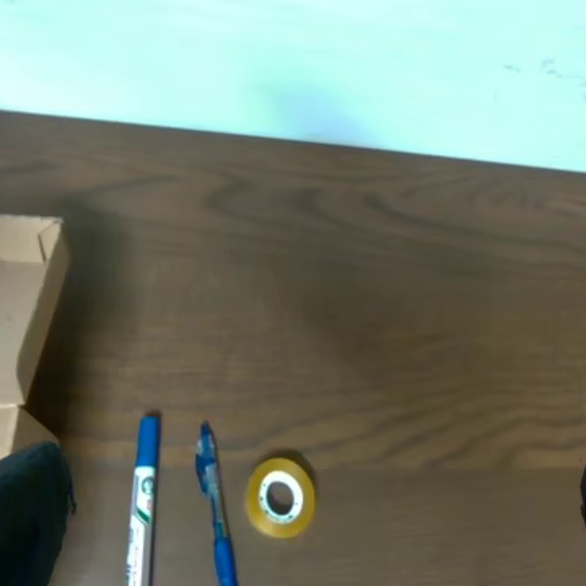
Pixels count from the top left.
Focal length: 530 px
Q: I'm curious how wide the yellow tape roll is. Answer in millimetres.
A: 53 mm
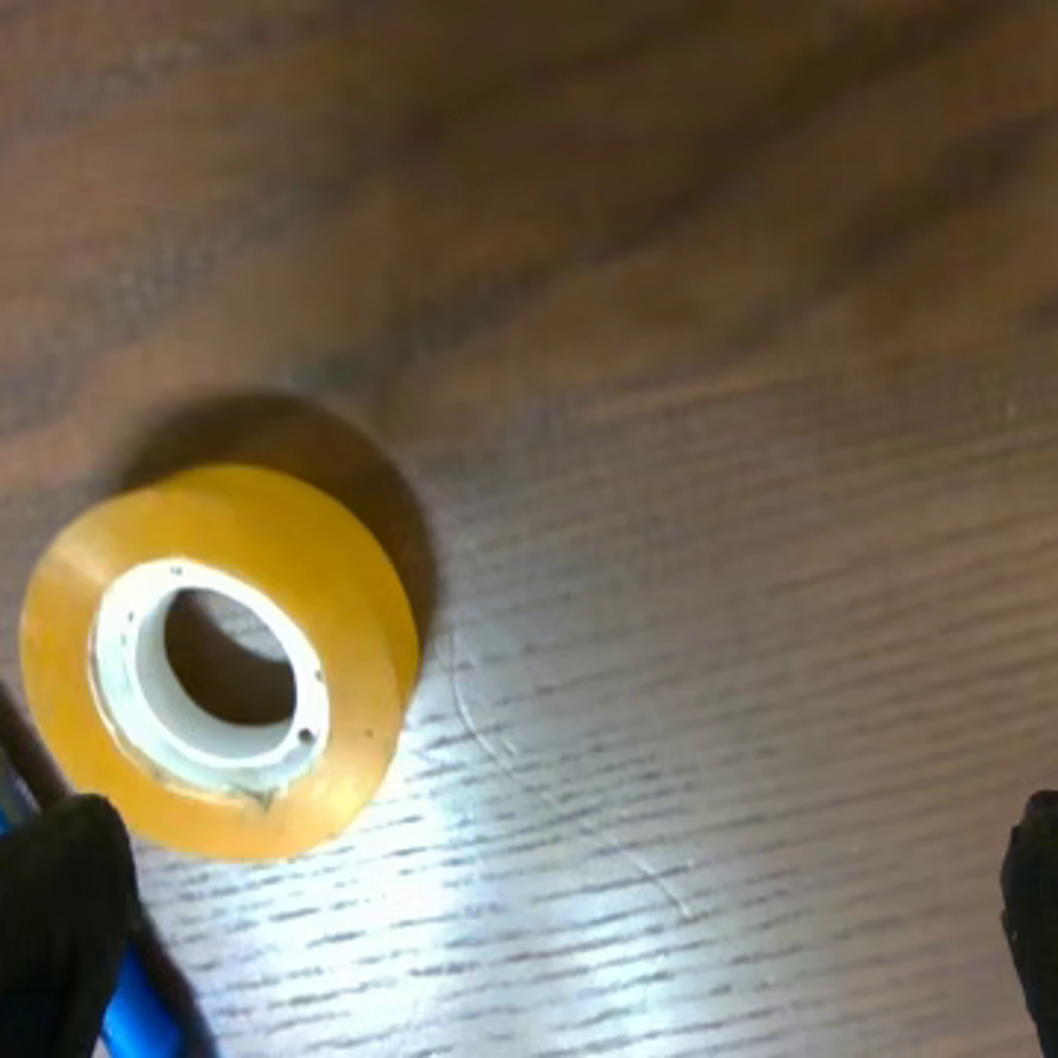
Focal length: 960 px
Q: I'm curious how wide the tape roll is. Answer in millimetres.
A: 55 mm
